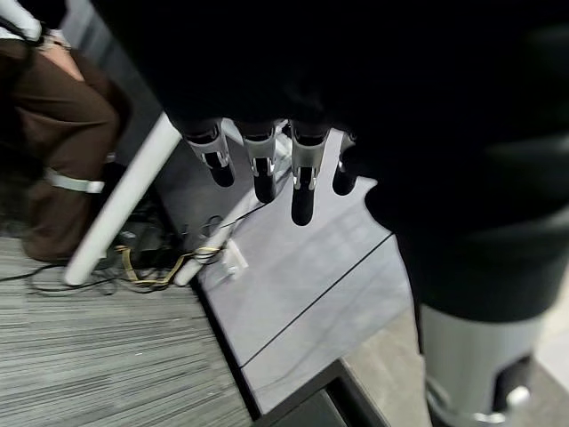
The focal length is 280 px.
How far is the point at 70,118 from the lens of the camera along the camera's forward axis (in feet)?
2.048

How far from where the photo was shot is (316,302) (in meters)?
0.825

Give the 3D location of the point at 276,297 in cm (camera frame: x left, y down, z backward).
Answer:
(3.9, 21.3, -88.6)

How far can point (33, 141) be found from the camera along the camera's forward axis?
61.3 centimetres

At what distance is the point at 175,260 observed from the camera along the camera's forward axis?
3.298 ft

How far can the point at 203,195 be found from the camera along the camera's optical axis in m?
1.108

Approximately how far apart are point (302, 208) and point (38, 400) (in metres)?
0.701

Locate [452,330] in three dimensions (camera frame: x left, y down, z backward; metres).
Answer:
(-0.039, 0.024, -0.066)

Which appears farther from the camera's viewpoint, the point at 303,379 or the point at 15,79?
the point at 303,379

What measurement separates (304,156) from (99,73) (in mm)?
934

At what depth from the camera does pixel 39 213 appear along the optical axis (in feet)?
2.197

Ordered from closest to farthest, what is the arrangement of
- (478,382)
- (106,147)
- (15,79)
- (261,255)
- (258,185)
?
(478,382) < (258,185) < (15,79) < (106,147) < (261,255)

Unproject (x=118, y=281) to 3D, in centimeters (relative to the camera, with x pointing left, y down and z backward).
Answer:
(51.9, 15.2, -84.3)

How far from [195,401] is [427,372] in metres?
0.851

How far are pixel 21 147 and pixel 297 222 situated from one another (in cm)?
82.4

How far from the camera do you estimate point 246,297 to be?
3.066 ft

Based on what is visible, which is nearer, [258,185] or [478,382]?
[478,382]

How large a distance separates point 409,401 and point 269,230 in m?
0.711

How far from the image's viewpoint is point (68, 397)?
22.44 inches

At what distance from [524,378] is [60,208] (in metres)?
0.868

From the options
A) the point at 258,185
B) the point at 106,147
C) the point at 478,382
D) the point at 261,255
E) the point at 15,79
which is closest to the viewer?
the point at 478,382

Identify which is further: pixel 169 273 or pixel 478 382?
pixel 169 273

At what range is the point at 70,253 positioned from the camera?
0.725m
